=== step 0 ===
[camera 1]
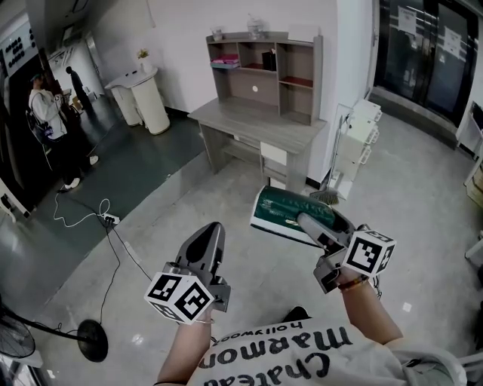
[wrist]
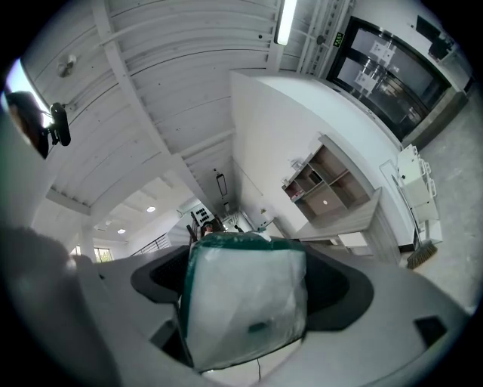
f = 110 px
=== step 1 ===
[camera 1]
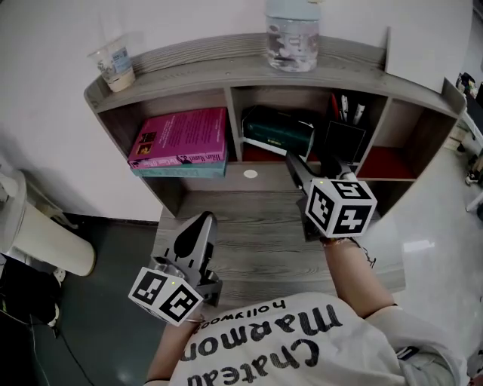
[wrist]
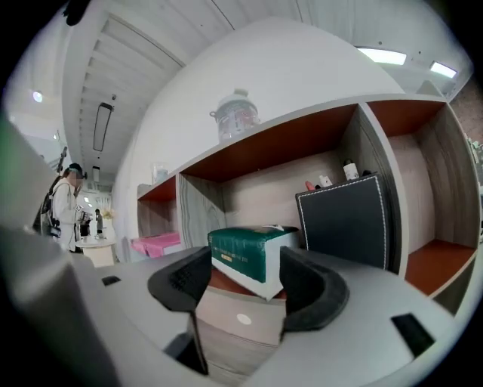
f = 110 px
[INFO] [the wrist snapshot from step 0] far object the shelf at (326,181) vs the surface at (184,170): the surface at (184,170)
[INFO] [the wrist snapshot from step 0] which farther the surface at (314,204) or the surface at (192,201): the surface at (192,201)
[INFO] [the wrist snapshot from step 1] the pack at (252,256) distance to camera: 12 centimetres
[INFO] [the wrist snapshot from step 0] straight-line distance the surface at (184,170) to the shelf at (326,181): 224 centimetres
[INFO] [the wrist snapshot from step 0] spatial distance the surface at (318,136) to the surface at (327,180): 40 centimetres
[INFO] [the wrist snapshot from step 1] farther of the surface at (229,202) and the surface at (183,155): the surface at (183,155)
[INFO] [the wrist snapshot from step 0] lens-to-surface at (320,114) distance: 75 centimetres
